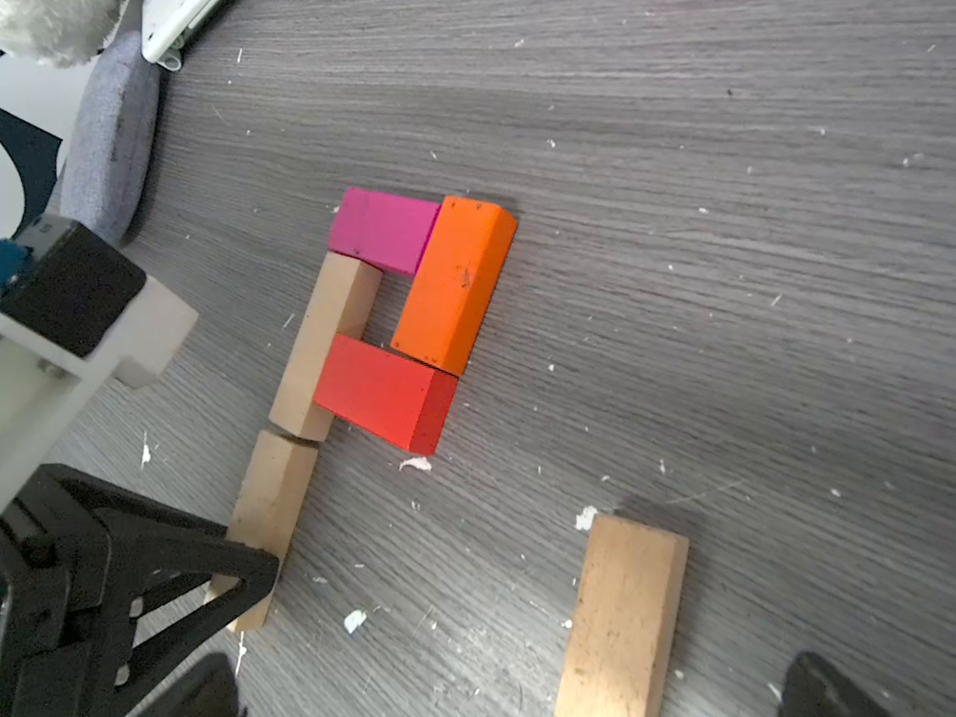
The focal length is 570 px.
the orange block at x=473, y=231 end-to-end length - 5.9 centimetres.
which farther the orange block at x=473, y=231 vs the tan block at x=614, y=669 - The orange block.
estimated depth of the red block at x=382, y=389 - 21.7 centimetres.
